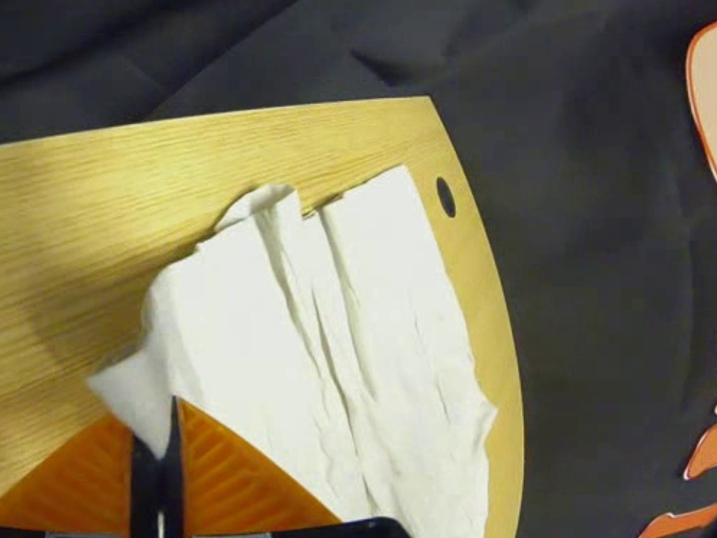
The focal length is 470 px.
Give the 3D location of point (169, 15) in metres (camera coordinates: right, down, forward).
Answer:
(-0.237, -0.413, 0.526)

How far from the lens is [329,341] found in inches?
11.58

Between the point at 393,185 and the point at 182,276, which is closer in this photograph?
the point at 182,276

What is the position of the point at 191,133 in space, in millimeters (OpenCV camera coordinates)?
(-86, -83, 225)

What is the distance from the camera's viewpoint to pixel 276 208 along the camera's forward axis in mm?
256

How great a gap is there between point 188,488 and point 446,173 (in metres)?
0.60

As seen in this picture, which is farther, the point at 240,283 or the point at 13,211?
the point at 240,283

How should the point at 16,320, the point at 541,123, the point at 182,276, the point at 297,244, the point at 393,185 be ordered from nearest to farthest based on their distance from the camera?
1. the point at 16,320
2. the point at 182,276
3. the point at 297,244
4. the point at 393,185
5. the point at 541,123

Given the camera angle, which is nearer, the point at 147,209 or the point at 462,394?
the point at 147,209

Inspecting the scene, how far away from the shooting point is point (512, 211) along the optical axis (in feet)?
2.36

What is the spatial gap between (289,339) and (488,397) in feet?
1.43

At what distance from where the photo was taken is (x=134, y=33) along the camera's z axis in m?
0.55

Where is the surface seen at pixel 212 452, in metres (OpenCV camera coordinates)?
(-0.033, 0.055, 0.109)

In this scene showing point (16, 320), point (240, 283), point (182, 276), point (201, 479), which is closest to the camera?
point (201, 479)

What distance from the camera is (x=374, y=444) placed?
32.6 cm

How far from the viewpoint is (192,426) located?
12.1 cm

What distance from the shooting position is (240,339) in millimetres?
217

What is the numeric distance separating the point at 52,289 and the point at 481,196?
2.273 ft

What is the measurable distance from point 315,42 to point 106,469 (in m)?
0.58

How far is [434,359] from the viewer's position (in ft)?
1.45

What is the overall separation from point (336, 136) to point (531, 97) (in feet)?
1.37

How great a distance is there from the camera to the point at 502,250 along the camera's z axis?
2.473ft

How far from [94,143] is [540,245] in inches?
26.74
